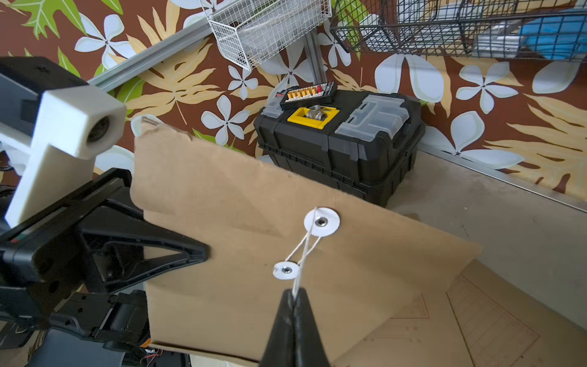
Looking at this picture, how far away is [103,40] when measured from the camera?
42.7 cm

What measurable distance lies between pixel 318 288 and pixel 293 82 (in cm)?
68.4

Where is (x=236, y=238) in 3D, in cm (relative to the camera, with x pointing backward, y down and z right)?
(-15.6, 3.9, -4.2)

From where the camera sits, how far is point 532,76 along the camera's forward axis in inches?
13.37

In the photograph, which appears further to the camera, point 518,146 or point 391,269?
point 518,146

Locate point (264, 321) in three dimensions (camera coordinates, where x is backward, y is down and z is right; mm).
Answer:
(-222, 140, -30)

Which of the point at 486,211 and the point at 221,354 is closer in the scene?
the point at 221,354

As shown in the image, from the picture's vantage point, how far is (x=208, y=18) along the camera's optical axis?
1.605ft

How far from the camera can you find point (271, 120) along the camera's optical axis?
0.55 metres

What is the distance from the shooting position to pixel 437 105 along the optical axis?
1.611ft

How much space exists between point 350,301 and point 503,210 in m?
0.41

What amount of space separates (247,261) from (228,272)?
0.02 metres

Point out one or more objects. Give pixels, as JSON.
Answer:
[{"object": "white string", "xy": [305, 252]}]

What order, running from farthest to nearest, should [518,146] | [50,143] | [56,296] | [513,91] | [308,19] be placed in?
[308,19] → [518,146] → [513,91] → [56,296] → [50,143]

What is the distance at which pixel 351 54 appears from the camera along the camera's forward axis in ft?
1.99

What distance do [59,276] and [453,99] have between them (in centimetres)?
64.2

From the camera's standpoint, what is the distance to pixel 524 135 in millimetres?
391

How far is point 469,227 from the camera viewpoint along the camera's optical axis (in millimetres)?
394
